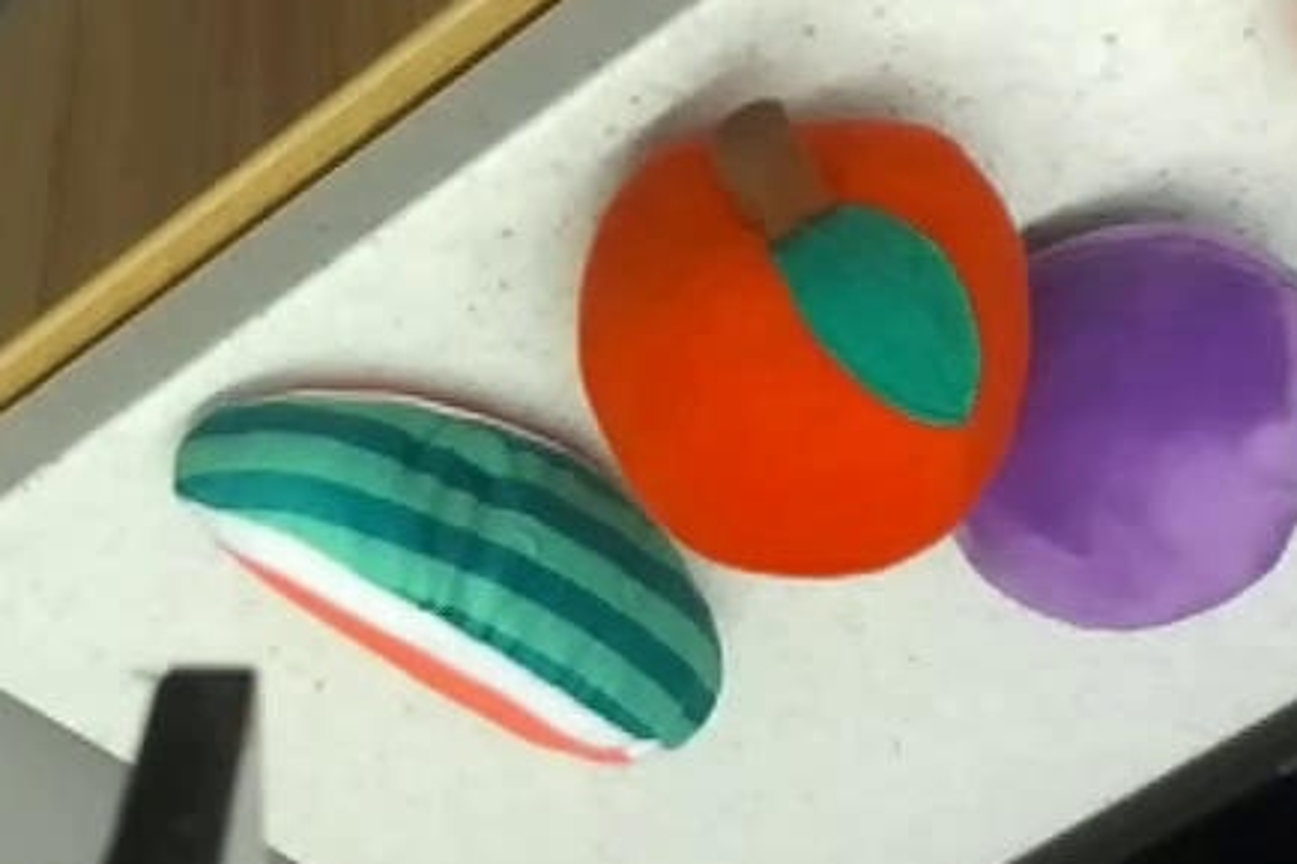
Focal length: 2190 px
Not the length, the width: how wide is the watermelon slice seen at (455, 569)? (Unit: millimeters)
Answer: 56
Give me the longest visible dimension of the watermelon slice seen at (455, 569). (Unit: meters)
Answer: 0.121
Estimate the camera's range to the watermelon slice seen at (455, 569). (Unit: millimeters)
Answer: 436
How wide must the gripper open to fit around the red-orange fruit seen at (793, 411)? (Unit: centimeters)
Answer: 7.6
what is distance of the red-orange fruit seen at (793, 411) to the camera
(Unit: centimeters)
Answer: 35.5
